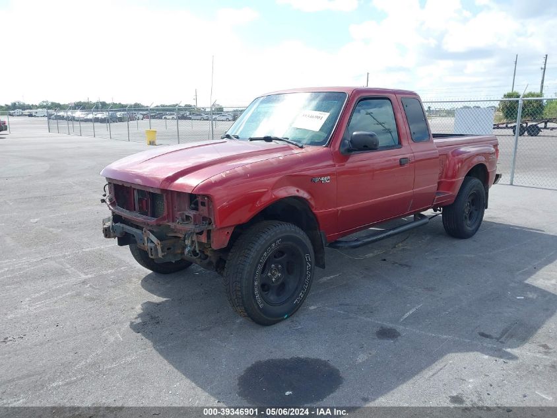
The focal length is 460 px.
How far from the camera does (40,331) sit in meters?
3.94

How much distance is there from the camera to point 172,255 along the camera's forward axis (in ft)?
12.8

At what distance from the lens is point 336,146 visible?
4.49 meters

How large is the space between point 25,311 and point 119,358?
1.37m

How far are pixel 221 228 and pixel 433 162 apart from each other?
3.26m

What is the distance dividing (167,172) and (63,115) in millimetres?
44111

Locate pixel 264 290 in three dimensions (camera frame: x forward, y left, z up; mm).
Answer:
(4109, 120, -727)

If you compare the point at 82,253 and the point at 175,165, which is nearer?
the point at 175,165

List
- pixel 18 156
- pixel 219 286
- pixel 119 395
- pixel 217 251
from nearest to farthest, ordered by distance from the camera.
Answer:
1. pixel 119 395
2. pixel 217 251
3. pixel 219 286
4. pixel 18 156

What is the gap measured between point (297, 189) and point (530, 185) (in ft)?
30.5

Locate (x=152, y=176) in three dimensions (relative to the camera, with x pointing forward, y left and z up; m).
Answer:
(3.84, 1.04, 0.27)

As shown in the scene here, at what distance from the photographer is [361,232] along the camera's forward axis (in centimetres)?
683

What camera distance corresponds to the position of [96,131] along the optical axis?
1293 inches

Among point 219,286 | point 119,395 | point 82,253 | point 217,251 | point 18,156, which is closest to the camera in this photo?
point 119,395

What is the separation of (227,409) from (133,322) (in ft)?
5.05

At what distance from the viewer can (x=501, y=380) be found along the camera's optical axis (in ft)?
10.7

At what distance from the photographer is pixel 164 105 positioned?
35.1m

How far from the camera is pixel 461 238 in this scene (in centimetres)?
667

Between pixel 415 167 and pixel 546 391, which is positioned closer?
pixel 546 391

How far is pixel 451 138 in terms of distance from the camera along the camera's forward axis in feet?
22.1

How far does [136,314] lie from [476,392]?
114 inches

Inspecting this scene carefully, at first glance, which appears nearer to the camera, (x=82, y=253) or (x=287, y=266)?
(x=287, y=266)

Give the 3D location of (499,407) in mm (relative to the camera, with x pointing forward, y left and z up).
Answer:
(2964, -1418, -1268)
